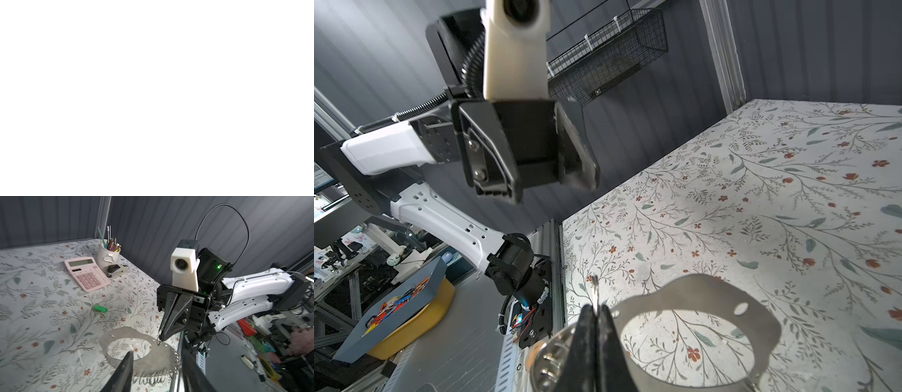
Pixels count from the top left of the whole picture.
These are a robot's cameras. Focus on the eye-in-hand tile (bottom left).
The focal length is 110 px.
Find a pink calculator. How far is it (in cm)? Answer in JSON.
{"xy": [87, 273], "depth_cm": 45.9}
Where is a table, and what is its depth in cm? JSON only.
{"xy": [42, 297], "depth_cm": 33.9}
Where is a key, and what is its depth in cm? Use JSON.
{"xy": [100, 308], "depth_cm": 40.2}
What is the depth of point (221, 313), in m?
0.425
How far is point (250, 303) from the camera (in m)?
0.384
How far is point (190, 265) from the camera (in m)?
0.160
